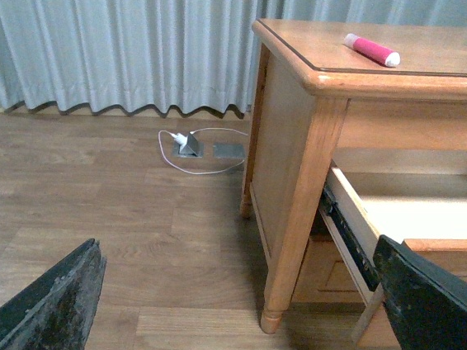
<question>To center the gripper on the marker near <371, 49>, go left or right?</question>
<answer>Right</answer>
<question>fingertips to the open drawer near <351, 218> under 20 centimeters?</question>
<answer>No</answer>
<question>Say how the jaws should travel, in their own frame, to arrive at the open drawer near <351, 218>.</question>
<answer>16.2 centimeters right, 15.5 centimeters down and 23.1 centimeters forward</answer>
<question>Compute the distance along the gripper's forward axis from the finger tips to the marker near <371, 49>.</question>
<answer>33.7 centimeters</answer>
